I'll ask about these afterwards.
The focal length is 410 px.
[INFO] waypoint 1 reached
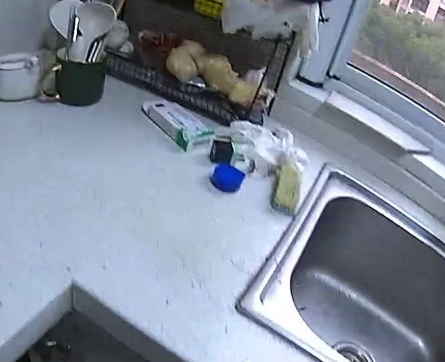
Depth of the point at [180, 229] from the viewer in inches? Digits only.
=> 19.5
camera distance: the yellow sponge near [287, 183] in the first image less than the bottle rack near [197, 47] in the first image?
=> yes
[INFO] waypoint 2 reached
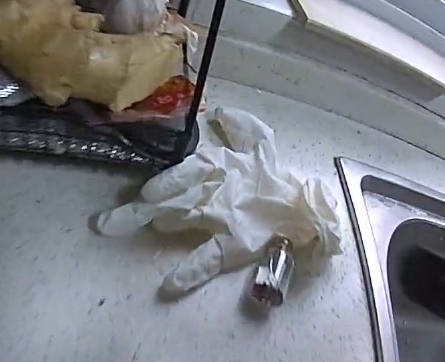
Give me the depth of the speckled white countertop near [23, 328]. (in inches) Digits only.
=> 6.9
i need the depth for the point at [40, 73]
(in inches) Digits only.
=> 7.3
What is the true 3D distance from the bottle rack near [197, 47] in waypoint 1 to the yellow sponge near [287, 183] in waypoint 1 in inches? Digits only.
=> 12.0
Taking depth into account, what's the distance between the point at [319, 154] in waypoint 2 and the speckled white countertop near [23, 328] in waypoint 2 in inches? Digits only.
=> 10.5
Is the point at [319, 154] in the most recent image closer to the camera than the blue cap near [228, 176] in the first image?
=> yes
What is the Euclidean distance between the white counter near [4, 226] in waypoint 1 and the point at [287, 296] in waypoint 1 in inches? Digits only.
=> 13.4
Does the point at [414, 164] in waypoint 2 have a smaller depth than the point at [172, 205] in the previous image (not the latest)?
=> yes
